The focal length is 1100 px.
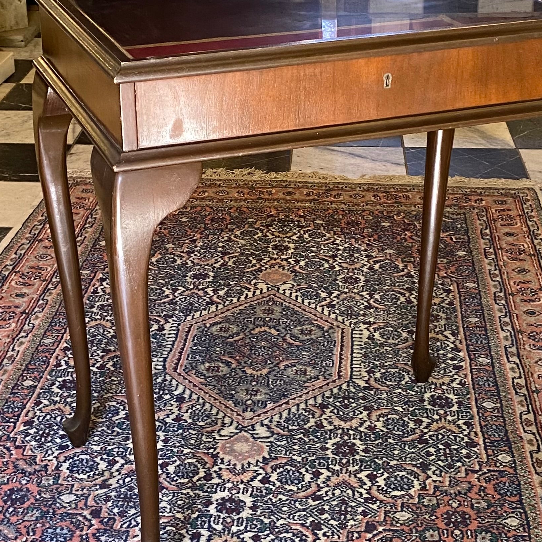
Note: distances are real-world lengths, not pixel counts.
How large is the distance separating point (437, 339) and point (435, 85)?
105 cm

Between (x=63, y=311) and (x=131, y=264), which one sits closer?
(x=131, y=264)

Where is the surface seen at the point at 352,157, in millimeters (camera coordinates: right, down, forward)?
(262, -365, 3502)

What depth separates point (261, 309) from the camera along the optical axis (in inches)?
101

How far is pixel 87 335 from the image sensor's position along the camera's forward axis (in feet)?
7.51

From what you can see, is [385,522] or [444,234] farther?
[444,234]

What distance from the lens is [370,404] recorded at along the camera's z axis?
2190 mm

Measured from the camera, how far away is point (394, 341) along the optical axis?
242cm

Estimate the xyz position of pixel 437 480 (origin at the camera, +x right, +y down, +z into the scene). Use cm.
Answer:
(30, 37, 196)

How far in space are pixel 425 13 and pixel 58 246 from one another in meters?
0.72

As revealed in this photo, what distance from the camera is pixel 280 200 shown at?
10.4 feet

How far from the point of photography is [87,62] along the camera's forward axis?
1430mm

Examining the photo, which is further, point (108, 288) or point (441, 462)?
point (108, 288)

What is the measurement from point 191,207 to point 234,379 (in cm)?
95

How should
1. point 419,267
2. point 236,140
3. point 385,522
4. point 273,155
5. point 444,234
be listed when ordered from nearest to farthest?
point 236,140, point 385,522, point 419,267, point 444,234, point 273,155

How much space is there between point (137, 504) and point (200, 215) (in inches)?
50.9

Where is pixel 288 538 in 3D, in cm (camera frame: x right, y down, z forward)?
(3, 44, 181)

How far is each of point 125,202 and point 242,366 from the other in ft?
3.34

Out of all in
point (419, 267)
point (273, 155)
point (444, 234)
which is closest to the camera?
point (419, 267)

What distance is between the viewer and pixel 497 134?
3.72m

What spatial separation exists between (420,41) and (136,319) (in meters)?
0.53

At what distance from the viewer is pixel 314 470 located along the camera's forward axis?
1988 mm

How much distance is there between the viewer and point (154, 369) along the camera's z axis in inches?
91.1
